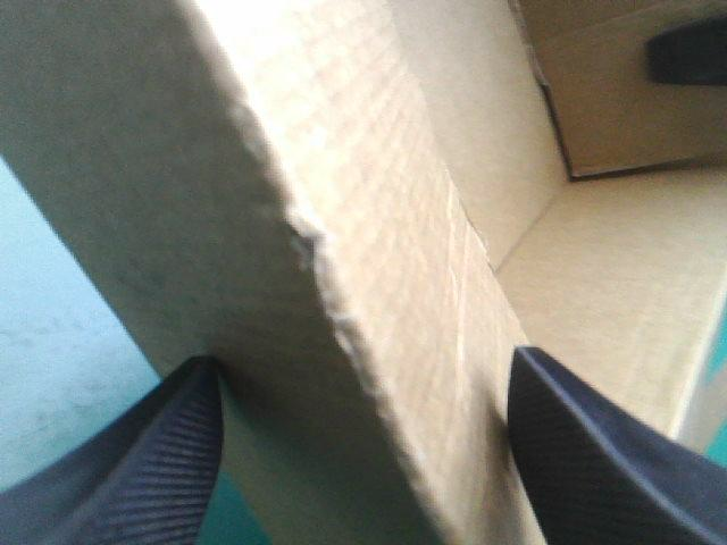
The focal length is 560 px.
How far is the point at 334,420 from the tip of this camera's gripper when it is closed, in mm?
22

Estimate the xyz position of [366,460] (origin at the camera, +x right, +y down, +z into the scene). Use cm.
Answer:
(0.1, 3.8, 9.9)

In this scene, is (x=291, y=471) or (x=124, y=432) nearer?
(x=124, y=432)

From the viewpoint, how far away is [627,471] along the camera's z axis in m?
0.073

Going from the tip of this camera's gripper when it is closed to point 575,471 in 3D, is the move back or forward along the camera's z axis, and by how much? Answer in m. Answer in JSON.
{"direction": "back", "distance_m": 0.032}

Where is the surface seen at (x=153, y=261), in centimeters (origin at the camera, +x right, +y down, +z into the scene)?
(-4.1, 0.3, 11.4)

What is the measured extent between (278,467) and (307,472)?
0.040 ft

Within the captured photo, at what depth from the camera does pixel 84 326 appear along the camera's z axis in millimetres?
357

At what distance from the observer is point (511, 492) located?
12.2cm

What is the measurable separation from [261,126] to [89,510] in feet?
0.169

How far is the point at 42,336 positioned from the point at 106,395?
5.3cm

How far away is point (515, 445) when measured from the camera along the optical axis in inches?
4.51

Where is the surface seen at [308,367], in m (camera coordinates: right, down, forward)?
(-0.009, 0.021, 0.095)

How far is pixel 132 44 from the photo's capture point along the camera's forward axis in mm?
80

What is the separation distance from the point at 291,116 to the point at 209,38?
0.63 inches

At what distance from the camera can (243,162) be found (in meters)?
0.078

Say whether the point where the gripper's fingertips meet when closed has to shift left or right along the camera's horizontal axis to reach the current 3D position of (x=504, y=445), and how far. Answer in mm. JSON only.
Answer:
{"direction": "right", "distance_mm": 31}

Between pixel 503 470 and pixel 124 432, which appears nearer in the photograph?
pixel 124 432

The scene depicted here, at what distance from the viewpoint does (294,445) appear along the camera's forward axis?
0.117 meters

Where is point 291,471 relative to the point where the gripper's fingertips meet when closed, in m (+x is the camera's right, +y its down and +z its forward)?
(-0.017, 0.019, 0.007)

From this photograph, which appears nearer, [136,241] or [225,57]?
[225,57]

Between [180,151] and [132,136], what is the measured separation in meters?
0.012

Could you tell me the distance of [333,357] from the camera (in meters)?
0.088

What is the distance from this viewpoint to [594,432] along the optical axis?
0.273 ft

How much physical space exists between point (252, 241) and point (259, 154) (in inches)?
0.60
